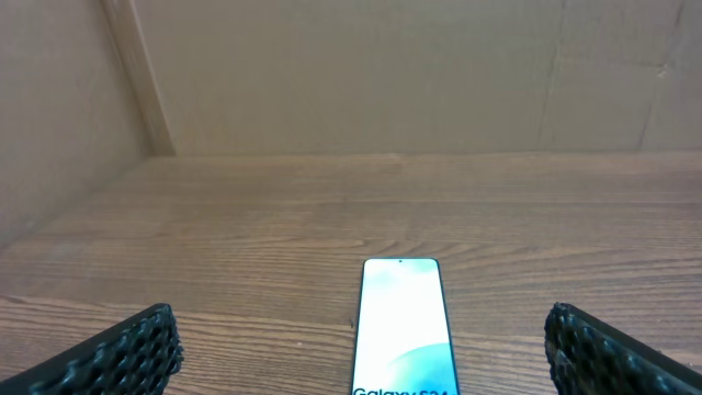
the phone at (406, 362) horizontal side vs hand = Right.
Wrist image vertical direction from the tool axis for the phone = Down.
